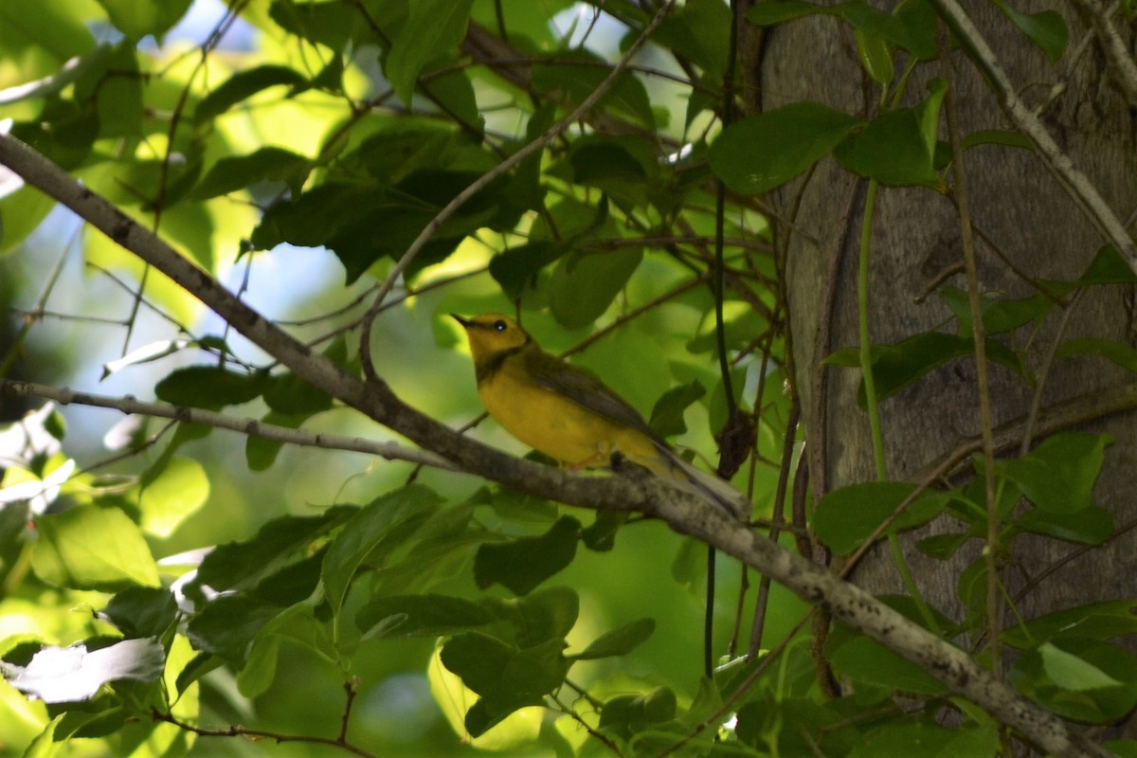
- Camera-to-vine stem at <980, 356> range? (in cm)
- Approx. 71.5 cm
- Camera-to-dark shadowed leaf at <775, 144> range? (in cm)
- Approx. 73.2 cm
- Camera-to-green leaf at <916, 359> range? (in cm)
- Approx. 76.6 cm
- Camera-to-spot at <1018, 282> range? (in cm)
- Approx. 80.5 cm
